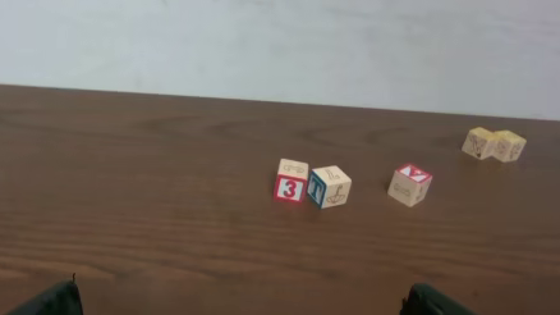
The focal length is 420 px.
For this photo, is point column 93, row 59 or point column 67, row 140 closer to the camera? -> point column 67, row 140
For this photo, is point column 554, row 123 or point column 9, row 270 closer to the camera? -> point column 9, row 270
For this photo, is point column 551, row 204 or point column 382, row 237 closer to the camera? -> point column 382, row 237
So how far is point column 554, row 123 from point column 67, row 140? Round it. -> about 75 cm
Please compute the straight-line distance between point column 382, row 237 and point column 551, row 204. Round it. -> about 24 cm
What is the distance between the camera and point column 298, row 74? Round it. -> about 61 cm
